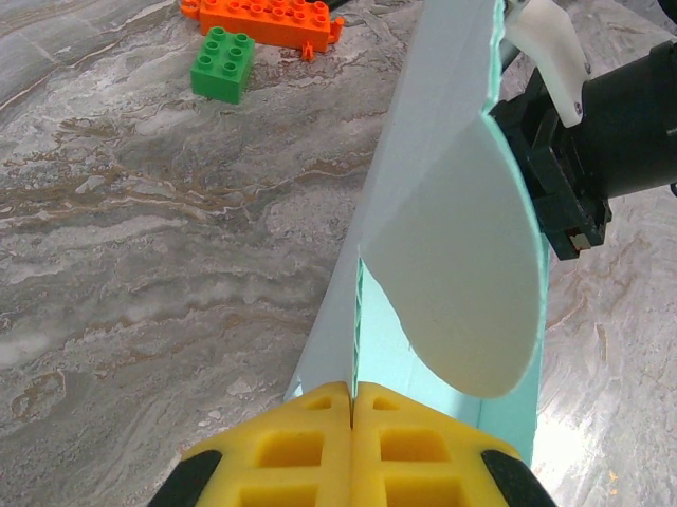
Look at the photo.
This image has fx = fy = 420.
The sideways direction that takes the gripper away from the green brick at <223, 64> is right.
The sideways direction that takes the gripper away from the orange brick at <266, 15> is right.
